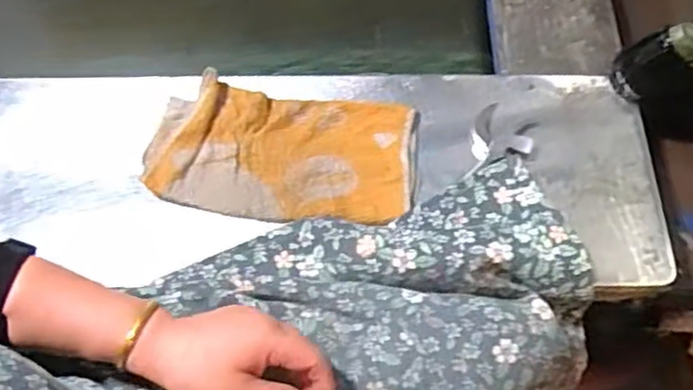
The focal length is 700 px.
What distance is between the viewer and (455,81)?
700 millimetres

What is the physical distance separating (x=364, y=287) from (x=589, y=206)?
23.1cm

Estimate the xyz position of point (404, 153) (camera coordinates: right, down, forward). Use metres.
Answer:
(0.056, -0.040, 0.666)

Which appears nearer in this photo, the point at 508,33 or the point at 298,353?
the point at 298,353

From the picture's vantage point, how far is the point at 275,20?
0.824m

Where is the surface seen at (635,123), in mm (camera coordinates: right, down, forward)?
(287, -71, 690)

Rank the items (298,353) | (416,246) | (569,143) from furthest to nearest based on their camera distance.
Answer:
(569,143) → (416,246) → (298,353)

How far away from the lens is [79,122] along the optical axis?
0.687m

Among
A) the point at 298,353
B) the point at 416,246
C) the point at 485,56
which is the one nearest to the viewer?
the point at 298,353

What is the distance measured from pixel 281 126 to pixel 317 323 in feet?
0.706

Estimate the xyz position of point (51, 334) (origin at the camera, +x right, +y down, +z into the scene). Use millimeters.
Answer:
(-198, 94, 468)

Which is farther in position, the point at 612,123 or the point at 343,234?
the point at 612,123

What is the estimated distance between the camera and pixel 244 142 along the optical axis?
2.197ft

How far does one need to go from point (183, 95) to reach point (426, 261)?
29.3 centimetres

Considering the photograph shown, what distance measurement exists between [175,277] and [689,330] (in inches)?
24.59

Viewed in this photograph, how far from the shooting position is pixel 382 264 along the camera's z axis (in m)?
0.597

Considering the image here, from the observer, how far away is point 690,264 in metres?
0.697

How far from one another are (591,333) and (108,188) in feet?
1.921

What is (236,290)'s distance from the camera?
573 millimetres

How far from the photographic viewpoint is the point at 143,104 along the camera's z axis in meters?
0.684

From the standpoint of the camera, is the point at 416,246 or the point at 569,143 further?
the point at 569,143

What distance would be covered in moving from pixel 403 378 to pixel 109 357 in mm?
221

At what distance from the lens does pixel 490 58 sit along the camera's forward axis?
2.405ft
